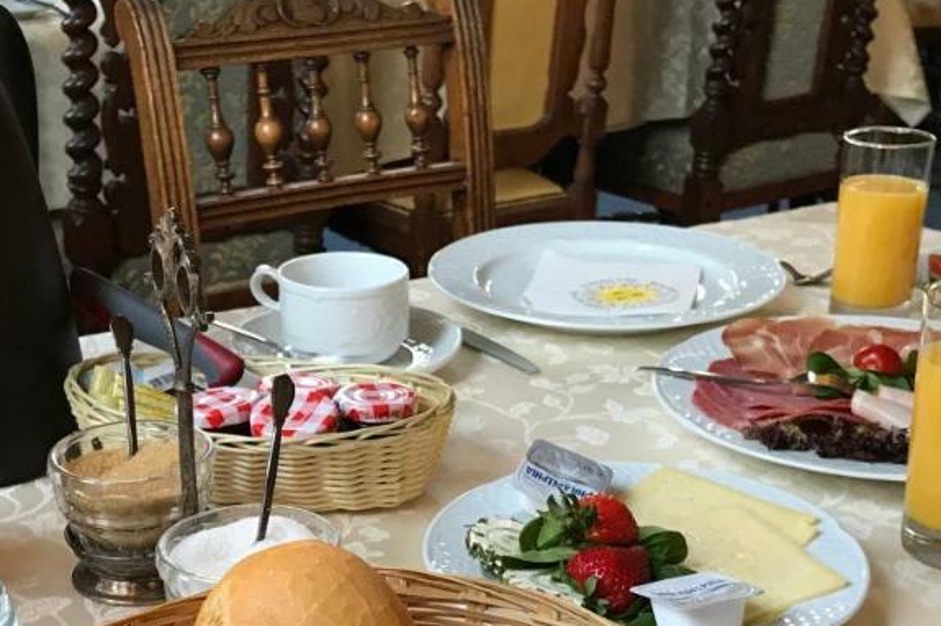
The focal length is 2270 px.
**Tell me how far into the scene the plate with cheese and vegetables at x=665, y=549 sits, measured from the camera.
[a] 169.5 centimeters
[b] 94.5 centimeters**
b

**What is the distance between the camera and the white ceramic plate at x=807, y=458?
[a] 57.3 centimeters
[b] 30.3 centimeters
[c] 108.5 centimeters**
c

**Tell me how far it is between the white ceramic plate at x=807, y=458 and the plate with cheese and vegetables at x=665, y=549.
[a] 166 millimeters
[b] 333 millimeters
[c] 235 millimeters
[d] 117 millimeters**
a

